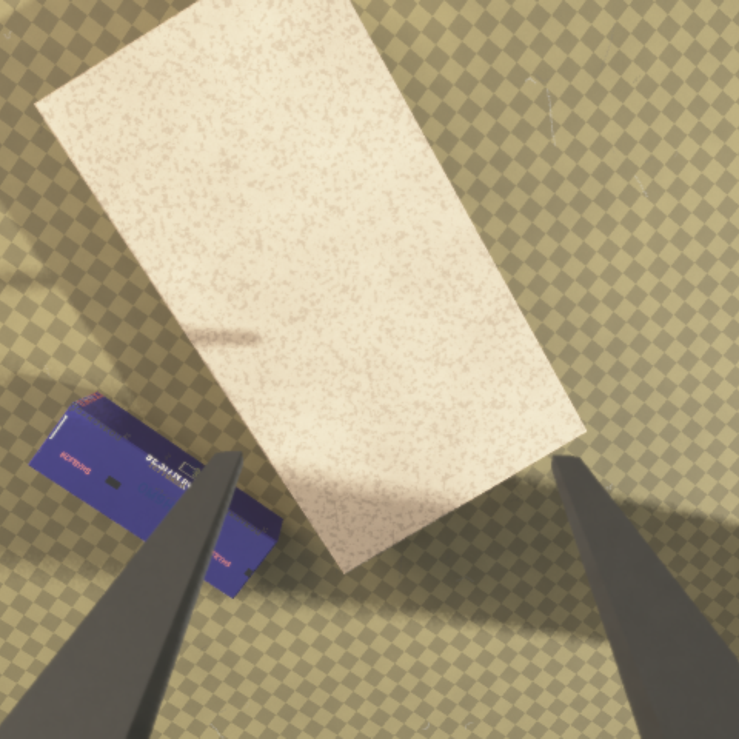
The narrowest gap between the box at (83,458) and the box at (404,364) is 25 mm.
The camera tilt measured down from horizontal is 81 deg.
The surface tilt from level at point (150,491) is 0 deg.
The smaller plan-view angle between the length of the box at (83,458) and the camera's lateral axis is 37 deg.
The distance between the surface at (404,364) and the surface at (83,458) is 151 mm.
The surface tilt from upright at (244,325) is 90 deg.
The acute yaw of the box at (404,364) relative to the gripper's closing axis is 59 deg.
